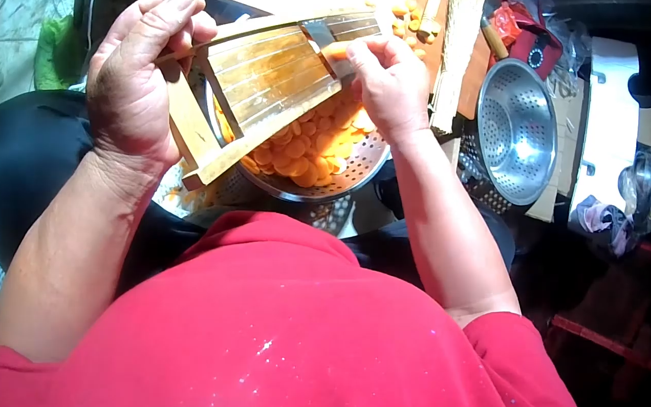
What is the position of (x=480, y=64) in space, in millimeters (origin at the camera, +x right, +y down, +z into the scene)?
(341, -317, 594)

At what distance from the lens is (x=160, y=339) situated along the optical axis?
0.497ft

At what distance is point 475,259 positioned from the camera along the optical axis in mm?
279

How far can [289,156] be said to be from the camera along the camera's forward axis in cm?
50.3

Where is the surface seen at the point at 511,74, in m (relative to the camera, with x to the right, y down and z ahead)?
(0.489, -0.354, 0.683)

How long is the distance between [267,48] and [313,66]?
0.070 m

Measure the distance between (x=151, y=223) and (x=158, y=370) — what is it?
0.179 m

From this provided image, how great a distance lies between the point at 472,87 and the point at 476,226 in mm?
454

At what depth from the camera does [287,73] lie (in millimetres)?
263

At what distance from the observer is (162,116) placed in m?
0.158

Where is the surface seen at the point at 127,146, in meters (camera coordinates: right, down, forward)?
(-0.112, -0.034, 0.152)

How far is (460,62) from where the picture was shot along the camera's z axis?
1.688ft

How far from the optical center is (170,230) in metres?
0.291

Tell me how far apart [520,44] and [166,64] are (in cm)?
82.2

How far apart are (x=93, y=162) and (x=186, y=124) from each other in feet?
0.216

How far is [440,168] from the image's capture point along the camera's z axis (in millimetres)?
289

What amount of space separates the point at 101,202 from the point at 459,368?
9.66 inches

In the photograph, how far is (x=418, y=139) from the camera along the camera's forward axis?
0.970ft
